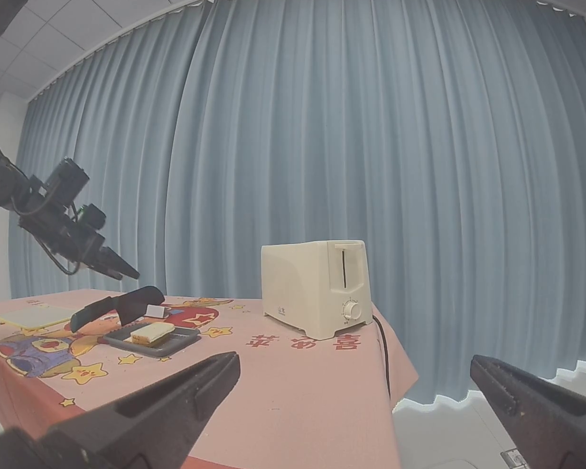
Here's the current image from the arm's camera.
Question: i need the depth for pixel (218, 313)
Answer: Roughly 60.2 centimeters from the viewpoint.

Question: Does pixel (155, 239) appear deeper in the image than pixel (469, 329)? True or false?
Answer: True.

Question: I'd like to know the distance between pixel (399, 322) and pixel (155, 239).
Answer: Roughly 143.4 centimeters in a straight line.

